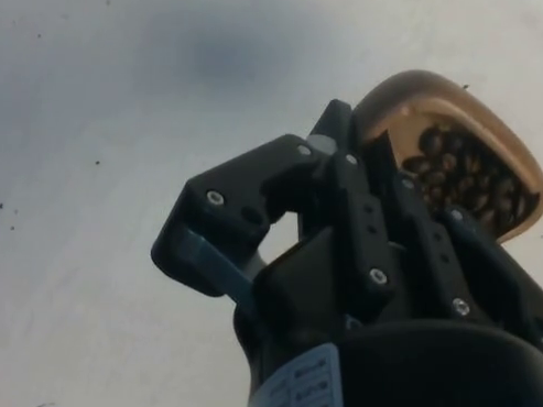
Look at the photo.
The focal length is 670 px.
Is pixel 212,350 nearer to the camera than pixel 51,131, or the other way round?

pixel 51,131

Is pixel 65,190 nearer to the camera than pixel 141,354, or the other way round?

pixel 65,190

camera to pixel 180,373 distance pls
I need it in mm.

505

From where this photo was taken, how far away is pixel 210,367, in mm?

508

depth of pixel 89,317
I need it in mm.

452

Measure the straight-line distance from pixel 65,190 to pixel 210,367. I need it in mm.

194

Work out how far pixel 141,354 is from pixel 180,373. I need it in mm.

38

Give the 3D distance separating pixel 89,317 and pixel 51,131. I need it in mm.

146

